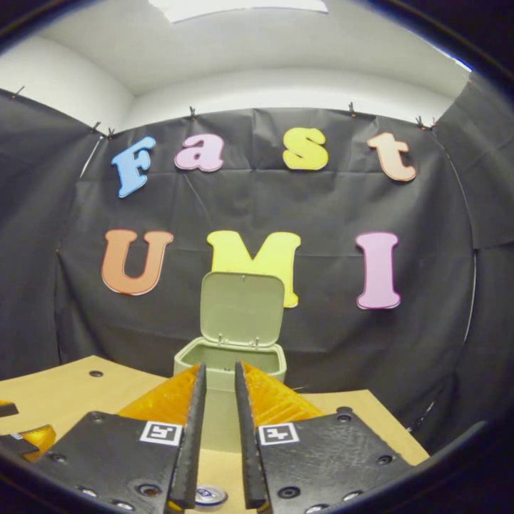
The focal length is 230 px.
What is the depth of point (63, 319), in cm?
85.0
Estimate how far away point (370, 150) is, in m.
0.699
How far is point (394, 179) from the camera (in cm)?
65.4
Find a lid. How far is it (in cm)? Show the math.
Pixel: (242, 297)
Endpoints: (201, 307), (282, 312)
Size in the image = sqrt((282 - 201)**2 + (312 - 307)**2) = 81 px
True size ~ 19.2 cm
Distance = focal length * true size / size in the image = 230 * 19.2 / 81 = 54.5 cm
